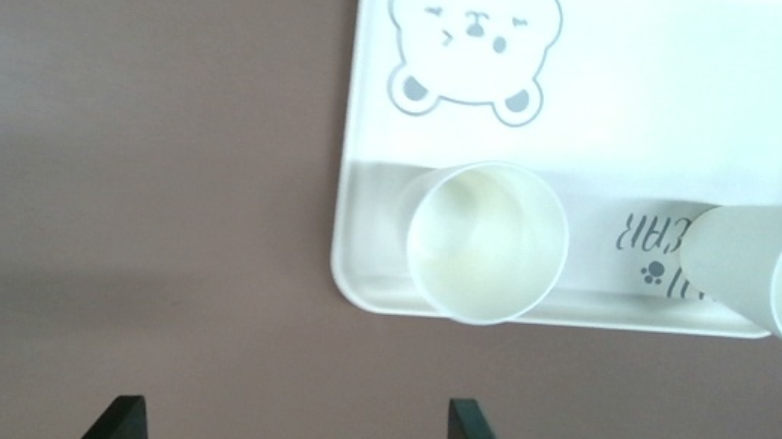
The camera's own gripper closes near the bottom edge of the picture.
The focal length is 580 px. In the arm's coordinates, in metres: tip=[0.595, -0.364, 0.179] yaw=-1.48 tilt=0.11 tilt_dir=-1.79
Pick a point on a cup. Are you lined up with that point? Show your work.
Cup: at (742, 253)
Spot straight below the gripper: (283, 284)
Gap right in the image ≈ 0.246 m
Gap up in the image ≈ 0.020 m
Image right, in the arm's axes = (cos(yaw), sin(yaw)) = (cos(-1.48), sin(-1.48)) = (0.091, -0.996)
Image up, in the arm's axes = (-sin(yaw), cos(yaw)) = (0.996, 0.091)
Move = gap right × image right + gap up × image up = 0.246 × (0.091, -0.996) + 0.020 × (0.996, 0.091) = (0.042, -0.243) m
New position = tip + move = (0.595, -0.364) + (0.042, -0.243) = (0.637, -0.607) m
Length of the move = √(0.042² + (-0.243)²) = 0.247 m
Lined up (within 0.02 m)? 0.247 ≥ 0.02, so no
